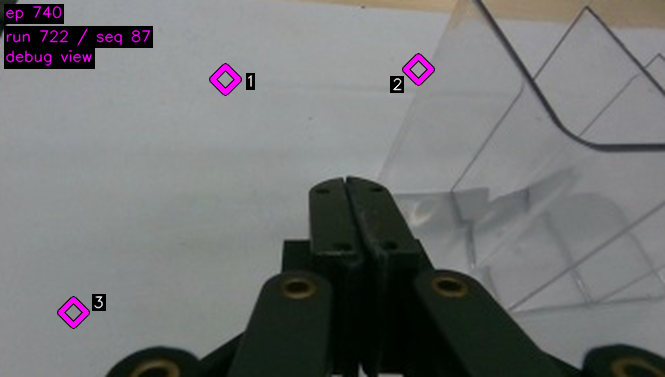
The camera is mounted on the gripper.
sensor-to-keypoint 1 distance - 22.2cm.
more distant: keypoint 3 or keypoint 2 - Keypoint 2.
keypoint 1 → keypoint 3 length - 12.9cm.
